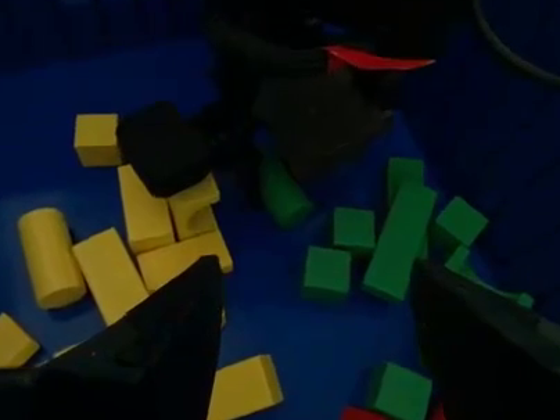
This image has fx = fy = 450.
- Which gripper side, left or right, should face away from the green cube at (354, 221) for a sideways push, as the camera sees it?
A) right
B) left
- B)
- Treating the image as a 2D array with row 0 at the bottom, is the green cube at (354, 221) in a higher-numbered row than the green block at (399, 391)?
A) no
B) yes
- B)
